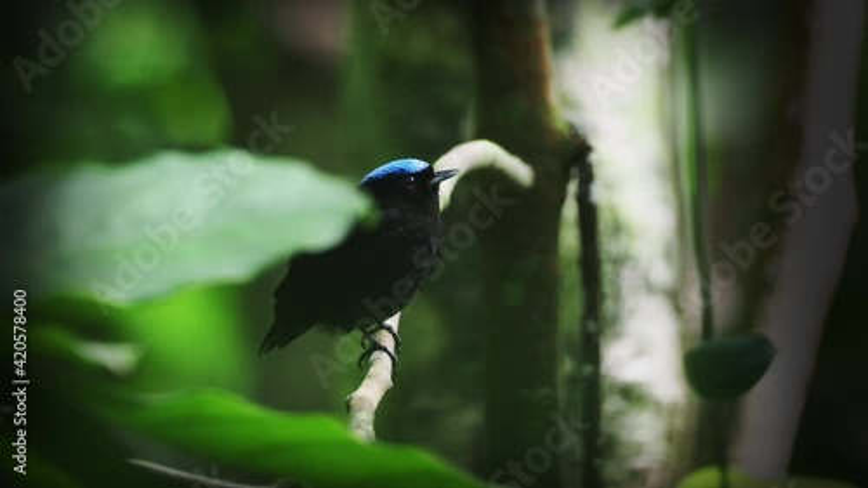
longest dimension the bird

0.083 m.

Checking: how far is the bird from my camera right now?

0.519 m.

